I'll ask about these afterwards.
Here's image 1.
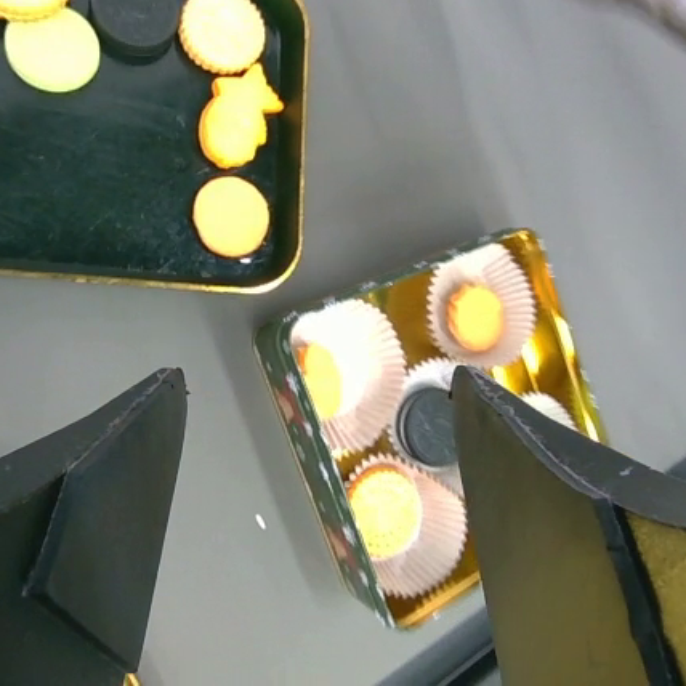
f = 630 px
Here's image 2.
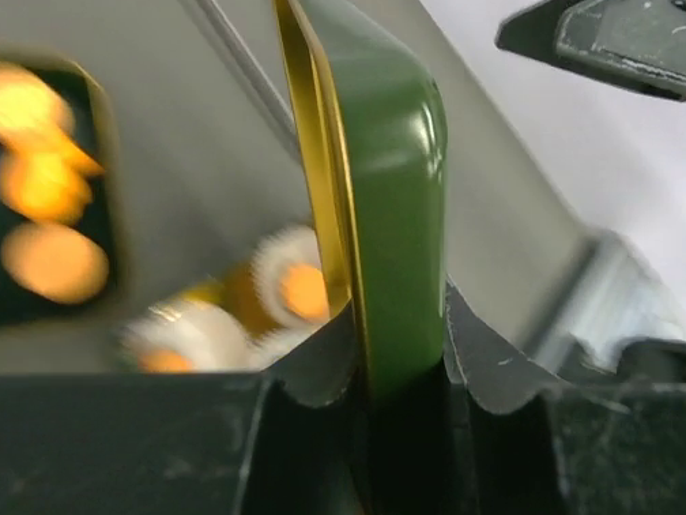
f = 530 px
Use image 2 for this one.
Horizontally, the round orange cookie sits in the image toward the left.
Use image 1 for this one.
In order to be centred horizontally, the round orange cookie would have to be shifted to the right.
